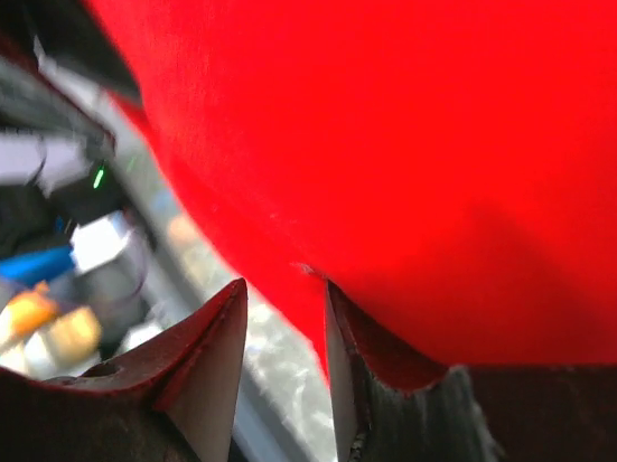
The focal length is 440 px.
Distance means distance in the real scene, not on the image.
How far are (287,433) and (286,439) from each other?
0.040 feet

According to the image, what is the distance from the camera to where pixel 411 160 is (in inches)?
4.38

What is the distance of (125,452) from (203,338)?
0.038 metres

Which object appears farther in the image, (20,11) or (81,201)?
(81,201)

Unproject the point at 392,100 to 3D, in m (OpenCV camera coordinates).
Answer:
(0.020, -0.031, 0.106)

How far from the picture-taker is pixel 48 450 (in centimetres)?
4.2

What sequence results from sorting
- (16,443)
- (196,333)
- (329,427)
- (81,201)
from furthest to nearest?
(81,201), (329,427), (196,333), (16,443)

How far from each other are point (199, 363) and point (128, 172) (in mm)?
423

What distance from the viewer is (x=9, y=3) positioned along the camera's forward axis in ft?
0.662

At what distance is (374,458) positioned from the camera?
0.207 feet

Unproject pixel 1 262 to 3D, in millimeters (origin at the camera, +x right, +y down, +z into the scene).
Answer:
(-333, 34, 467)

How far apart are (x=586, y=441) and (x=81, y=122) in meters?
0.200

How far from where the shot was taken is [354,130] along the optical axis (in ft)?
0.388

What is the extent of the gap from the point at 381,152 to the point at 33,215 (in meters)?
0.466

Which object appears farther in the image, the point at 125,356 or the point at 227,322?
the point at 227,322

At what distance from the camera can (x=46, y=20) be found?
20.2cm

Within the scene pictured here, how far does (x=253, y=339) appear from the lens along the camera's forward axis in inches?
13.26

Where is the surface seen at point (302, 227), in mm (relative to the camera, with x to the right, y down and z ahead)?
(-2, -1, 150)

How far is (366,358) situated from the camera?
0.264ft

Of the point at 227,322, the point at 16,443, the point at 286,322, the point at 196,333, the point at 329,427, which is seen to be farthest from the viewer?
the point at 329,427

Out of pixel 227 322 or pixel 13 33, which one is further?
pixel 13 33

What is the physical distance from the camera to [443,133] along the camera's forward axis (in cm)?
10.2

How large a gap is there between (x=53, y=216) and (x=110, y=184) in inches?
2.80
